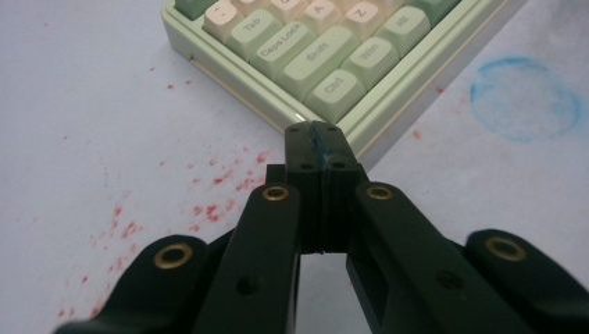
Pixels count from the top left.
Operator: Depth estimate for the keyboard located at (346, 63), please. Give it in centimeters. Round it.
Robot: 14
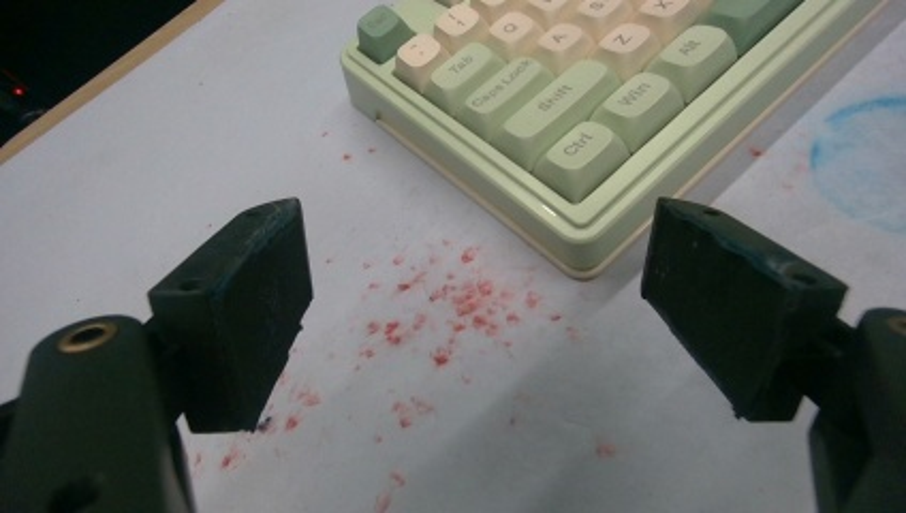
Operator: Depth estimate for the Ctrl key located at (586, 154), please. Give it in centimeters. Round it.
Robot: 13
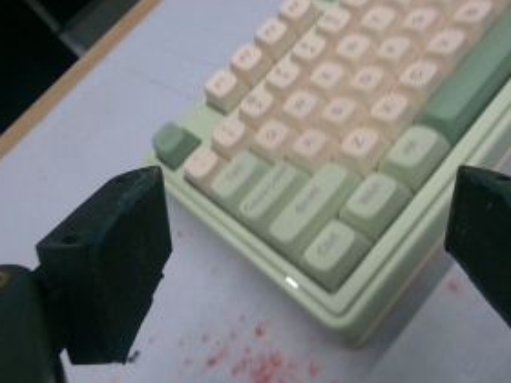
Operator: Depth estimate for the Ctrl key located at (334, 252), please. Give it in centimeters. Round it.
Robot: 13
